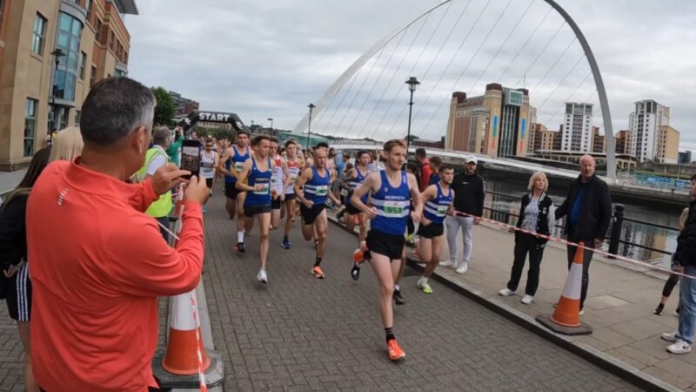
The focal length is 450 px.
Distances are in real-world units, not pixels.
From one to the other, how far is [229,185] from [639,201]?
49696mm

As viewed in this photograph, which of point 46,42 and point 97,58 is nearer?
point 46,42

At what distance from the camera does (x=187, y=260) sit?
1.47 metres

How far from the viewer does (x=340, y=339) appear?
4.63 meters

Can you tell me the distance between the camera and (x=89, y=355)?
140 centimetres

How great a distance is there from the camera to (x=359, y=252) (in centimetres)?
510

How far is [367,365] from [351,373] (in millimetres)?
232

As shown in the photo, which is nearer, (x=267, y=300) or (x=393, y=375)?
(x=393, y=375)

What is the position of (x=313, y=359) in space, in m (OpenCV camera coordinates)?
(-0.31, 1.49, 4.12)

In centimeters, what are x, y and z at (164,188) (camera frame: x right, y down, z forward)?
(-73, -3, 181)

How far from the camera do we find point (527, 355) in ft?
15.2

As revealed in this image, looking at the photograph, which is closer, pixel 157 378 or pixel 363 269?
pixel 157 378

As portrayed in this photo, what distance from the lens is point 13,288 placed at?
2445 mm

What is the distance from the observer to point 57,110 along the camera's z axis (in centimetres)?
2955

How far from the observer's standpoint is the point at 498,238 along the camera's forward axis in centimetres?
1110

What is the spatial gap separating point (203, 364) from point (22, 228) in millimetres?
1822

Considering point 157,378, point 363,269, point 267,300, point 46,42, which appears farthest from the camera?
point 46,42

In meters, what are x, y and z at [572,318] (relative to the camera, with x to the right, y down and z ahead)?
(2.62, 1.42, 5.27)

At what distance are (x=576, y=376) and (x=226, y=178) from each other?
25.4ft

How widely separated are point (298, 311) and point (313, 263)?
2411 mm

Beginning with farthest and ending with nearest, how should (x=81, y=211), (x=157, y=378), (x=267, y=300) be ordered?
(x=267, y=300)
(x=157, y=378)
(x=81, y=211)

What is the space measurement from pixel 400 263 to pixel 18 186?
352cm

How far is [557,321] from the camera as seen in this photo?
5316 mm
